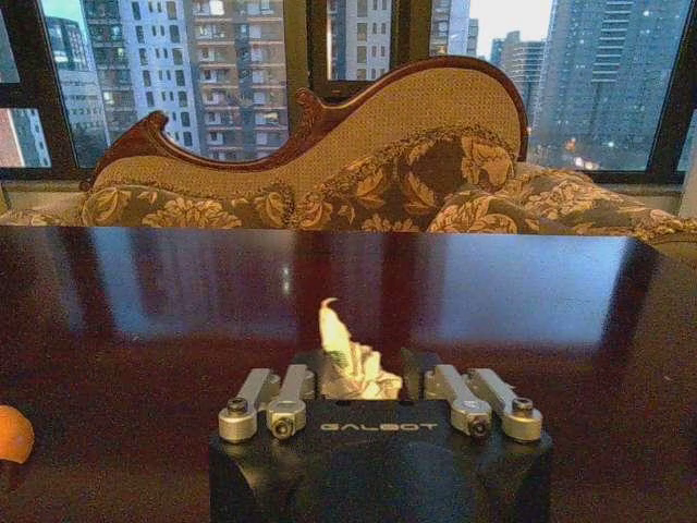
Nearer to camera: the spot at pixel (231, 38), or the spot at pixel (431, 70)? spot at pixel (431, 70)
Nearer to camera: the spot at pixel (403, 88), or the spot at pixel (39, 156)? spot at pixel (403, 88)
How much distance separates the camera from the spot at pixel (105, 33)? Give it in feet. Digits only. 7.0
